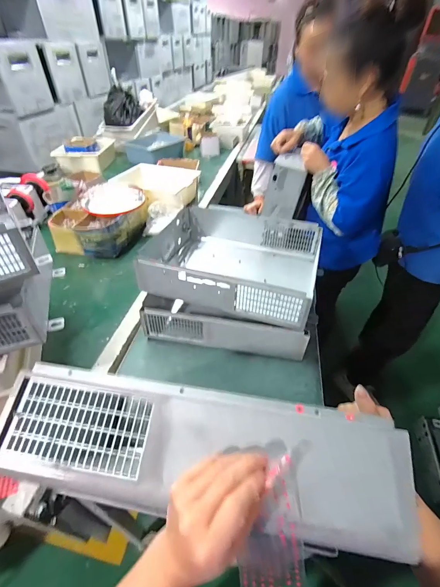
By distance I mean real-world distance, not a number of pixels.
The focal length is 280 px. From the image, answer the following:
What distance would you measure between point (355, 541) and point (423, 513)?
0.14 meters

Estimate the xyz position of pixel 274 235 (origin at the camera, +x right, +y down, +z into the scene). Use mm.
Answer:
(161, -172, 833)

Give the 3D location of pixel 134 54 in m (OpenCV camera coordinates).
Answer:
(-0.649, -1.811, 2.127)

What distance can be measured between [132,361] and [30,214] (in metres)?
0.81

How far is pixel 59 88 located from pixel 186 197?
3.708ft

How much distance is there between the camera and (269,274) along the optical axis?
797 mm

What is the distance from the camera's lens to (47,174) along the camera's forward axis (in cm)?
146.7

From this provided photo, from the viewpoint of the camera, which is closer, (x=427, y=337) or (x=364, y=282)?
(x=364, y=282)

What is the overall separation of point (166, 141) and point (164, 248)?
4.316 feet

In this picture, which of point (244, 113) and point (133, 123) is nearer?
point (133, 123)

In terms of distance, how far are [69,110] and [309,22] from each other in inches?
56.25

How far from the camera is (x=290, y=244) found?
0.84 meters

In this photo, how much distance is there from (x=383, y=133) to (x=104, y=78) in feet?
6.44

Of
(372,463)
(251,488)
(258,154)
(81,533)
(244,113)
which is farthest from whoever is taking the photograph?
(244,113)

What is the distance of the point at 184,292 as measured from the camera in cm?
68.3

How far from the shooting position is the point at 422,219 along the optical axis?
0.96 meters

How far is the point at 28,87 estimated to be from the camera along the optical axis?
144.0cm

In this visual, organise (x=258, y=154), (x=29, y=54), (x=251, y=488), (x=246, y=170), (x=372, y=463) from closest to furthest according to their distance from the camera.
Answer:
(x=251, y=488), (x=372, y=463), (x=258, y=154), (x=29, y=54), (x=246, y=170)

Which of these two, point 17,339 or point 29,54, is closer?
point 17,339

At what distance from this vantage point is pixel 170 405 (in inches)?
11.70

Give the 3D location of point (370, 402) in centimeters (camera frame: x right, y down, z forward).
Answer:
(19.6, 14.1, 36.5)

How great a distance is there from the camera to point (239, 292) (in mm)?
621

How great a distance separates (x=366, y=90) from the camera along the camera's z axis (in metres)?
0.72
